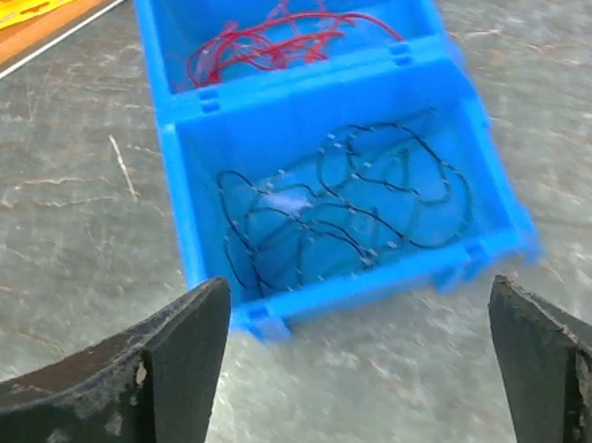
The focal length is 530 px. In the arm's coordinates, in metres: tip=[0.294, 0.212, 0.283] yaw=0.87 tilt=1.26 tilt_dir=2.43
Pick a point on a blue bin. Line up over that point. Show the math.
Blue bin: pixel (338, 189)
Spot straight below the gripper: (353, 381)
Error right in the image ≈ -0.013 m
Error up in the image ≈ 0.153 m
Image right, in the arm's axes = (cos(yaw), sin(yaw)) = (cos(0.87), sin(0.87)) = (0.645, 0.764)
Image up, in the arm's axes = (-sin(yaw), cos(yaw)) = (-0.764, 0.645)
Move = error right × image right + error up × image up = -0.013 × (0.645, 0.764) + 0.153 × (-0.764, 0.645) = (-0.125, 0.089) m
Target = tip + move = (0.294, 0.212) + (-0.125, 0.089) = (0.169, 0.301) m
Distance to move = √((-0.125)² + 0.089²) = 0.153 m
Already lined up (within 0.02 m)? 0.153 ≥ 0.02, so no
